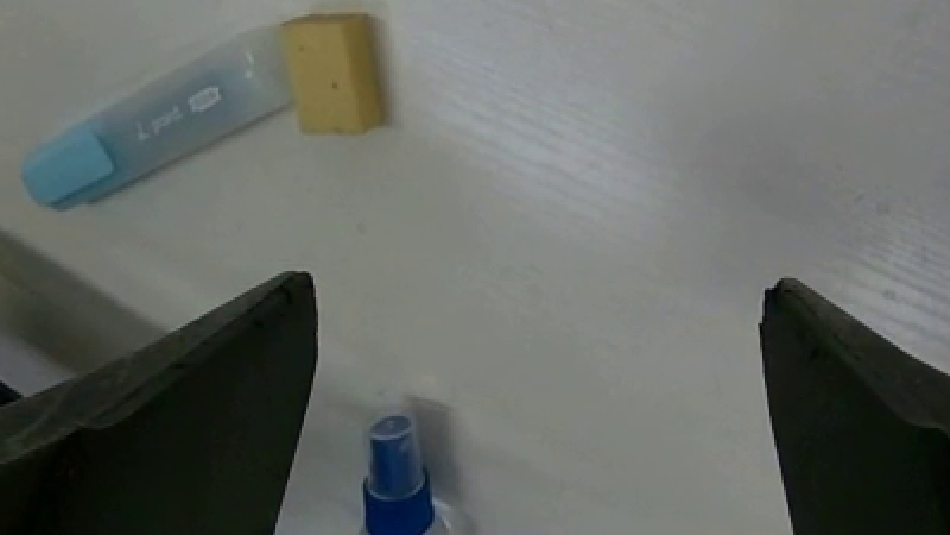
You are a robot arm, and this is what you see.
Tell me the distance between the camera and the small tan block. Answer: 25.7 centimeters.
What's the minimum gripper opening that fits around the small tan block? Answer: 2.4 centimeters.
